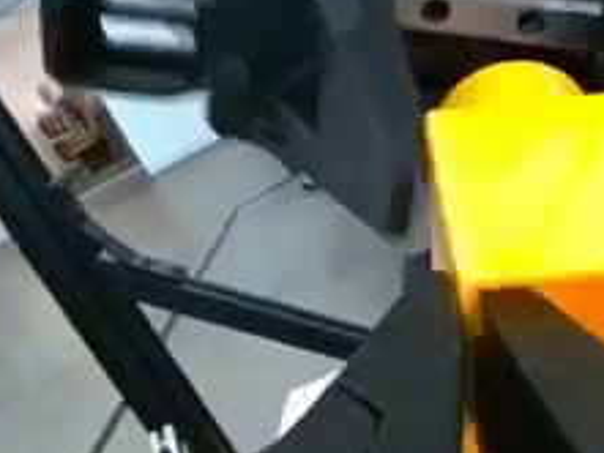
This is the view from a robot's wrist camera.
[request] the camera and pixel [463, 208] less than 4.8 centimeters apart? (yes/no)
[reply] no
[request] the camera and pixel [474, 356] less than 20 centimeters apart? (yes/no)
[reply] yes
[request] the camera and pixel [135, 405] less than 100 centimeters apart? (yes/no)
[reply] yes
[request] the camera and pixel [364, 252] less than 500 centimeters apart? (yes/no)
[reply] yes
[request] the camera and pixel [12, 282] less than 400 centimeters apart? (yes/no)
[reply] no
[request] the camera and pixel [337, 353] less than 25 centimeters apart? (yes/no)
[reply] no
